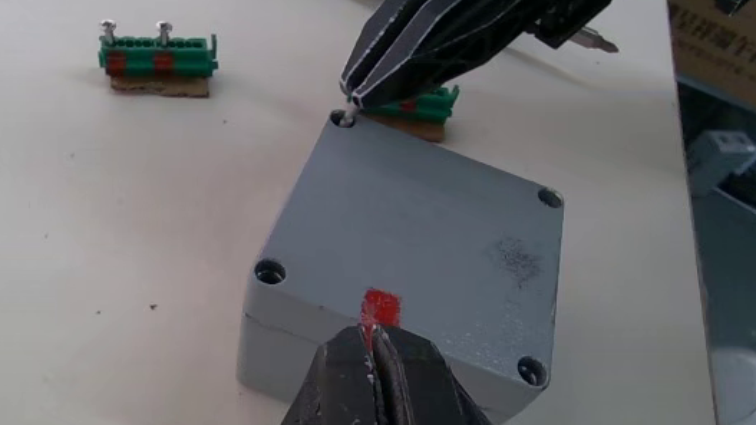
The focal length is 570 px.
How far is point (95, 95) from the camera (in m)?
0.236
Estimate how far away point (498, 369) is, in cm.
13.1
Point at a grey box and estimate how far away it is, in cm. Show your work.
Pixel: (390, 213)
Opposite edges: (261, 252), (556, 284)
Span in the image = sqrt((556 - 261)**2 + (284 - 252)**2) = 297 px
Real span ~ 7.8 cm
Distance = focal length * real span / span in the image = 570 * 7.8 / 297 = 15.0 cm
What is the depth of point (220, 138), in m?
0.236
